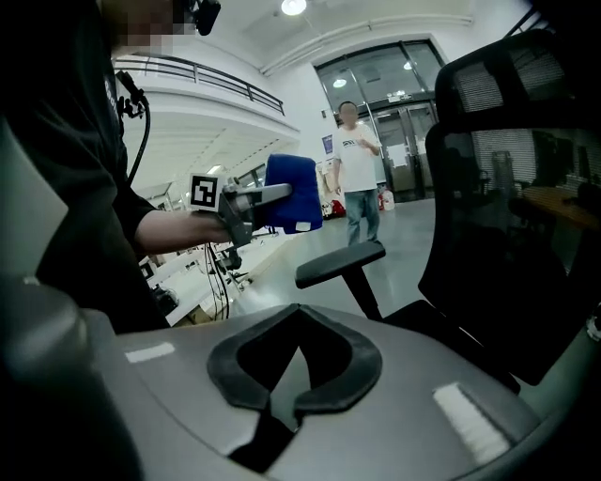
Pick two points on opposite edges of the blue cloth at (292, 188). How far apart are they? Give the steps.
Real size ≈ 15.2 cm
Edge pixels: (292, 156), (294, 232)
Size in the image = √((294 − 292)² + (232 − 156)²) = 76 px
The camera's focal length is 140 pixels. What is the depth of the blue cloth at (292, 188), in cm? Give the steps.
Depth = focal length × real size ÷ size in the image = 140 × 15.2 ÷ 76 = 28.0 cm
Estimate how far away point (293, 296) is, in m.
1.441
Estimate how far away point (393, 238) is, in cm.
184.7
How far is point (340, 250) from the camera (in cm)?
39.2
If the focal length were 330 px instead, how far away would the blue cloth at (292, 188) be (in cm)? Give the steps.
Depth = focal length × real size ÷ size in the image = 330 × 15.2 ÷ 76 = 66.0 cm
